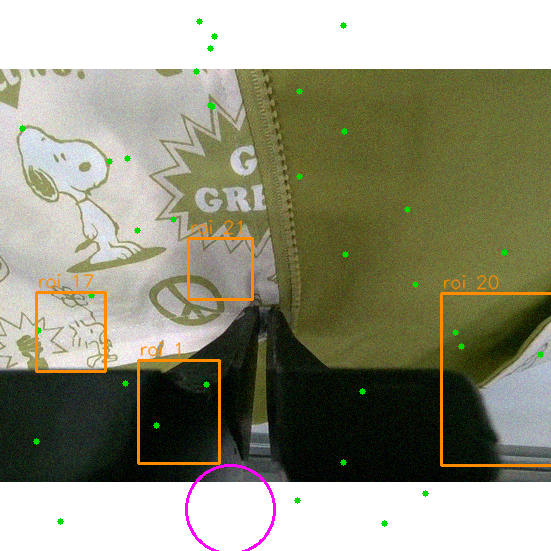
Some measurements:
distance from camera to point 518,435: 188 millimeters
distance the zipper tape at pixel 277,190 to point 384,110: 44 millimeters
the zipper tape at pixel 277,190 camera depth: 122 millimeters
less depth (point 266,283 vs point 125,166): point 125,166
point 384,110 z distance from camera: 112 millimeters
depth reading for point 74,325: 152 millimeters
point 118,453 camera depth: 31 millimeters
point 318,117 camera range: 112 millimeters
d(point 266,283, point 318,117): 65 millimeters
